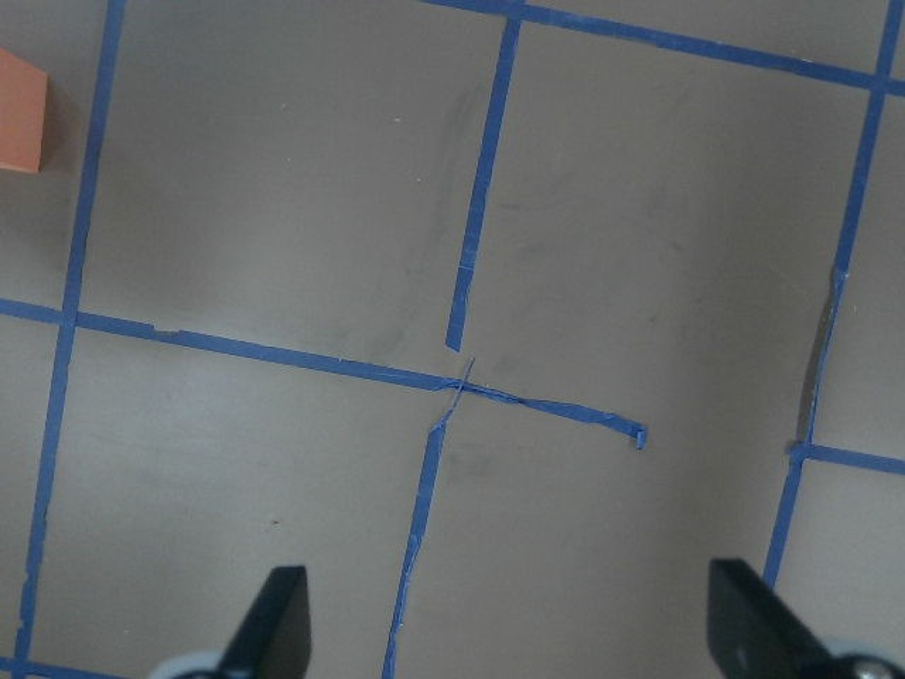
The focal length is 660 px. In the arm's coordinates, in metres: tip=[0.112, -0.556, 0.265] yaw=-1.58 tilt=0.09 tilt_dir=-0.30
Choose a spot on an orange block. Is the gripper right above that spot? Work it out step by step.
Orange block: pixel (23, 84)
Going straight down, the gripper lands at: (467, 424)
Offset right in the image ≈ -0.261 m
Offset up in the image ≈ 0.212 m
Image right, in the arm's axes = (cos(yaw), sin(yaw)) = (cos(-1.58), sin(-1.58)) = (-0.009, -1.000)
Image up, in the arm's axes = (-sin(yaw), cos(yaw)) = (1.000, -0.009)
Move = offset right * image right + offset up * image up = -0.261 * (-0.009, -1.000) + 0.212 * (1.000, -0.009) = (0.214, 0.259) m
Target = tip + move = (0.112, -0.556) + (0.214, 0.259) = (0.326, -0.297) m
Distance to move = sqrt(0.214^2 + 0.259^2) = 0.336 m
Lined up (within 0.02 m)? 0.336 >= 0.02, so no
